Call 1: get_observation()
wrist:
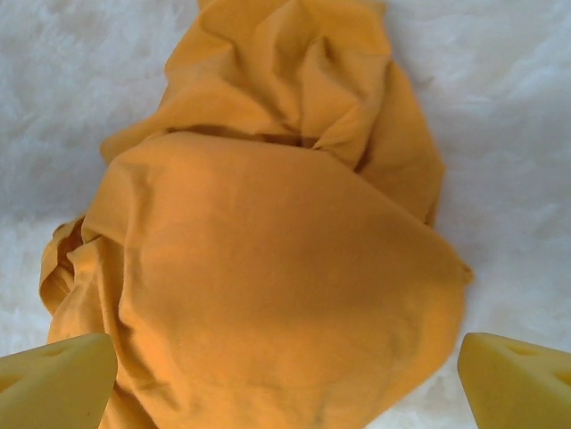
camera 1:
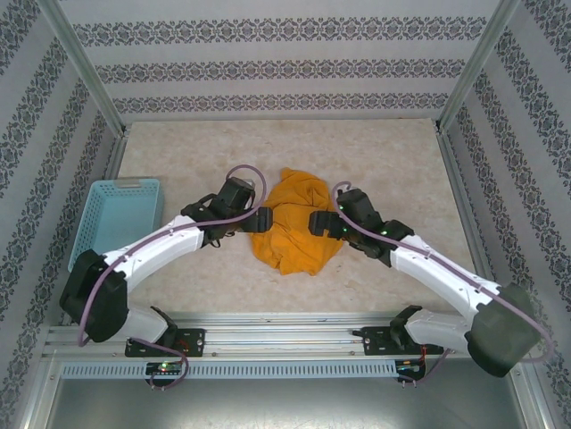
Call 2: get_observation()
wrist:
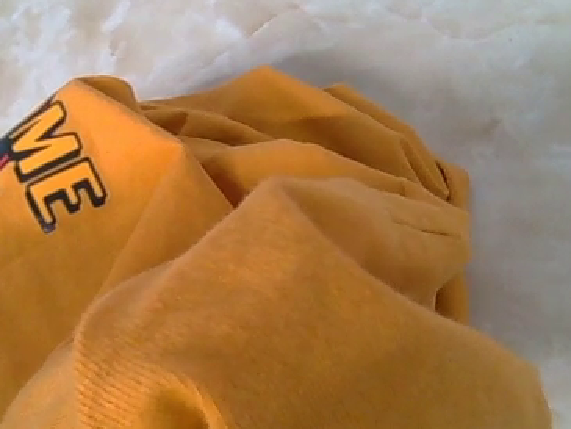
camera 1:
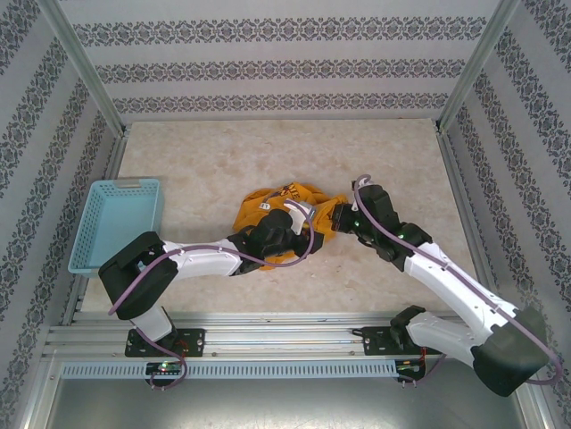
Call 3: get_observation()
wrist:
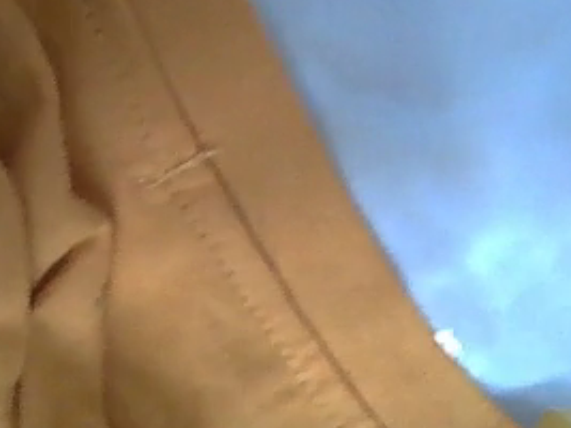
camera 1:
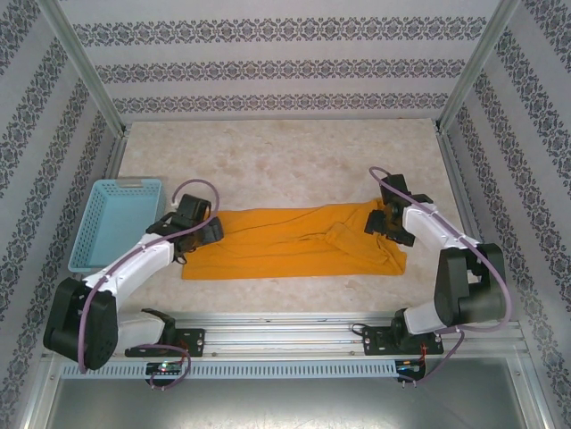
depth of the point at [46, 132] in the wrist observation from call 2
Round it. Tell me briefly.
Approximately 21 cm.
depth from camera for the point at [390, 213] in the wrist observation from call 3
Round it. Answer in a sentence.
The point at [390, 213] in the wrist observation from call 3 sits about 14 cm away.
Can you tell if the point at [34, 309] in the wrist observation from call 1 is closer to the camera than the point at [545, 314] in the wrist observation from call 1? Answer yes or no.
no
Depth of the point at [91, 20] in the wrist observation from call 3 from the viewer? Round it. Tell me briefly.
12 cm.
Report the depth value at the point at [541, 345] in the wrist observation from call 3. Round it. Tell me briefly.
Depth: 15 cm.
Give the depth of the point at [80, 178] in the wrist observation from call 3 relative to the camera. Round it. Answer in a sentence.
Its depth is about 13 cm.
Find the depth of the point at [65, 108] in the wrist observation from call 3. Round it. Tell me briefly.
Estimated at 12 cm.
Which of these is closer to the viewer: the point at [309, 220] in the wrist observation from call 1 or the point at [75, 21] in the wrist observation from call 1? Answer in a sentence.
I'd say the point at [309, 220] in the wrist observation from call 1.
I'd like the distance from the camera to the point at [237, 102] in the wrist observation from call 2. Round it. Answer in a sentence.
I'd estimate 27 cm.
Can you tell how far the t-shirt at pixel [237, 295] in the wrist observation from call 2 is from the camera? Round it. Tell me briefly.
Looks like 8 cm.
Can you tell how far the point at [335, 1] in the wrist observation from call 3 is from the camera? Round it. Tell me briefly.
Estimated at 13 cm.
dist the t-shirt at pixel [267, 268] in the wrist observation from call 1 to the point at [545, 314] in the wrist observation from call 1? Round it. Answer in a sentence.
I get 15 cm.
